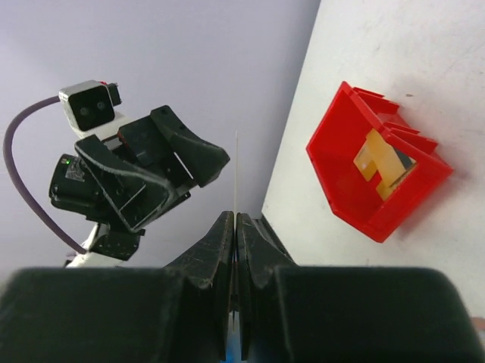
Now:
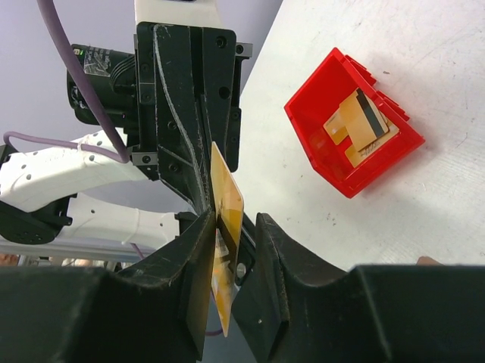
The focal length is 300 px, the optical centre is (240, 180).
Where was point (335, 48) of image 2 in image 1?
[344, 82]
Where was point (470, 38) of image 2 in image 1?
out of view
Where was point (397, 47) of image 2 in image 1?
[417, 65]
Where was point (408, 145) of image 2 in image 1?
[432, 178]
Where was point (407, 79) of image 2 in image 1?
[431, 99]
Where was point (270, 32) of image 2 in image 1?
[302, 72]
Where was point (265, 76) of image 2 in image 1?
[301, 115]
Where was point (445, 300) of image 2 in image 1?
on the gripper
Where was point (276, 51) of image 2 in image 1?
[308, 90]
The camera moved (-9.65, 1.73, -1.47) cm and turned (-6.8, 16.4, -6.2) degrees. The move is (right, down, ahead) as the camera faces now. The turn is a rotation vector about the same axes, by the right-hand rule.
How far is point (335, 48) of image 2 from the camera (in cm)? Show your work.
Match in image 1: (344, 82)
Lens distortion: small
With the camera's turn undone = (344, 82) rotated by (6.8, -16.4, 6.2) degrees = (268, 55)
Disparity in x = 268 − 335 = -67 px
Pixels from centre = 268 − 240 = 28 px
Depth = (focal length × move right − pixels from centre × move ahead) / disparity = (300 × (-9.65) − 28 × (-1.47)) / (-67) = (-2895 − (-41.16)) / (-67) = -2853.84 / (-67) = 42.6 cm
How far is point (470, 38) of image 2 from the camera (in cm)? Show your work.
Match in image 1: out of view, so can't triangulate
Estimated depth ≈ 35.1 cm
